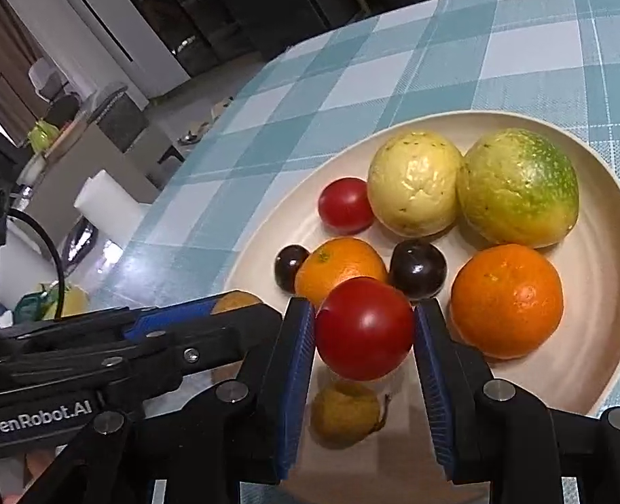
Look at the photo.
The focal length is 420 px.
- closest between the red tomato @ <365, 329> and the small brown fruit @ <347, 414>: the red tomato
- d(point <295, 15>, the small brown fruit @ <347, 414>): 104 inches
- front-most of point <222, 446>, point <295, 15>: point <222, 446>
- d(the red tomato @ <365, 329>, point <85, 175>): 55 inches
- depth to point <427, 107>: 12 inches
- point <176, 18> to point <427, 107> straight line: 134 inches
- distance camera to point <85, 175>: 49 inches
- depth reading for point <176, 18>: 116 inches
